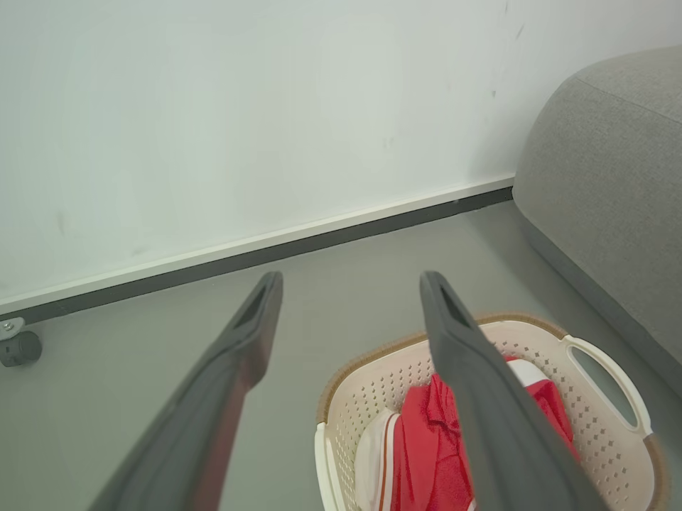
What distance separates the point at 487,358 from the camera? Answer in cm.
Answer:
7.7 cm
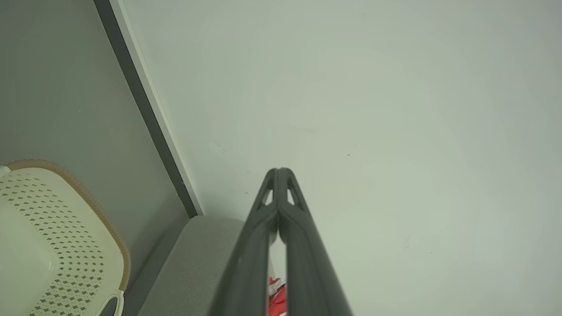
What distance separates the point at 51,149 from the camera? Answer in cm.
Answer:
38.5 cm
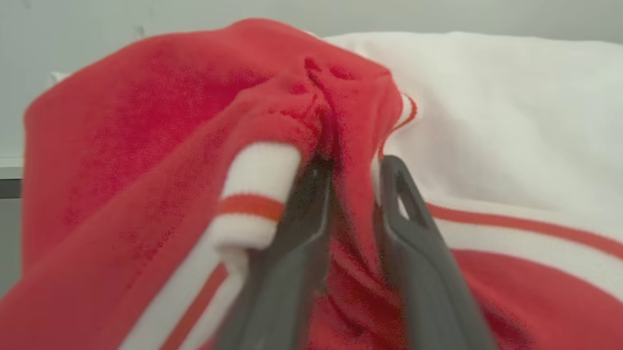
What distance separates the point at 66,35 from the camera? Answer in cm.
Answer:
39.5 cm
